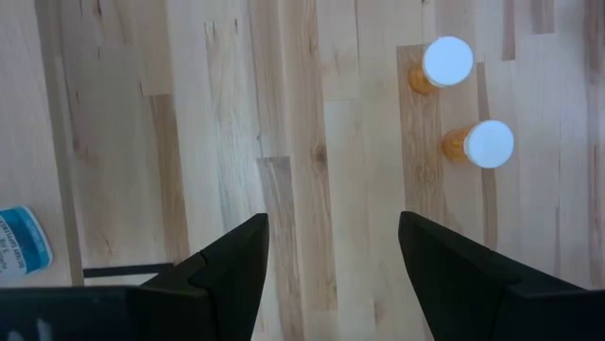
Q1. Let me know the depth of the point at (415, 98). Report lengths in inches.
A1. 14 inches

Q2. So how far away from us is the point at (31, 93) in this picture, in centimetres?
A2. 22 centimetres

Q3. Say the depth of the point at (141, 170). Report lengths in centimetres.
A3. 37 centimetres

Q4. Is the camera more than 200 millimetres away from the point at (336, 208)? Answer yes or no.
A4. yes

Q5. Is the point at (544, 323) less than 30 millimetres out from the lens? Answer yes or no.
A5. no

